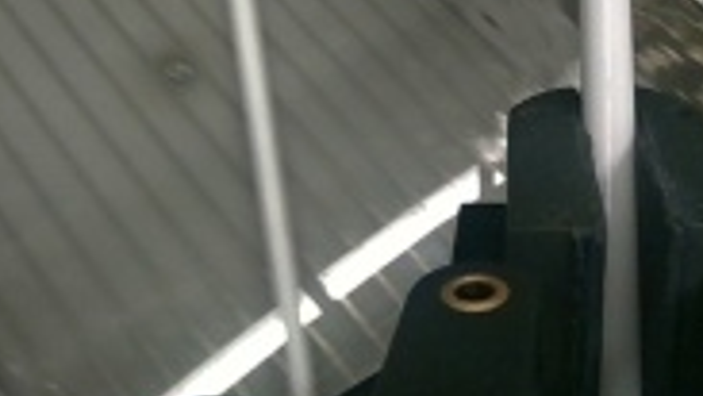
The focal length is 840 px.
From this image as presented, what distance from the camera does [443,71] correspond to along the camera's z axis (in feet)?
0.788

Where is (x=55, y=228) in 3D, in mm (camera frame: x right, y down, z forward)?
(-73, 7, 232)

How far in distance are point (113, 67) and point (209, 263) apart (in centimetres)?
6.7

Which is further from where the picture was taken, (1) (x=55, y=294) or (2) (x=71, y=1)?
(2) (x=71, y=1)

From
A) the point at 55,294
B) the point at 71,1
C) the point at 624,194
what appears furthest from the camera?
the point at 71,1

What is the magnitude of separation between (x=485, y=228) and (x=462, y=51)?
0.164m

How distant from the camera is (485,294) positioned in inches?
2.91

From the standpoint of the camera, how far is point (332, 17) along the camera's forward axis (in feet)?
0.820

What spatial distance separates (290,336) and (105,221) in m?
0.058

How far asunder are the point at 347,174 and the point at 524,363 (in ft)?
0.551

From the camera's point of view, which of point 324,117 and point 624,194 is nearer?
point 624,194

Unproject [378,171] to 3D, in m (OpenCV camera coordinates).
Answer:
(0.008, -0.007, 0.230)

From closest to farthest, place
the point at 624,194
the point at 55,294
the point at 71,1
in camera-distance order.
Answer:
the point at 624,194, the point at 55,294, the point at 71,1

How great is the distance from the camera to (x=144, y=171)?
0.236m

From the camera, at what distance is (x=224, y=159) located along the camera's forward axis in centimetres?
23.5

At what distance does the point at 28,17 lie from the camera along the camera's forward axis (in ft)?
0.849

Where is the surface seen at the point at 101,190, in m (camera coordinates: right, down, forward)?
(-0.063, -0.003, 0.235)

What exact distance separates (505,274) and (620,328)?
0.061 ft

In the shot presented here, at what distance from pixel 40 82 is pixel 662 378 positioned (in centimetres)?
21.2

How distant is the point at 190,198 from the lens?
23.1 centimetres

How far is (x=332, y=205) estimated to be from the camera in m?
0.227

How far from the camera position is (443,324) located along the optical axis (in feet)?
0.226
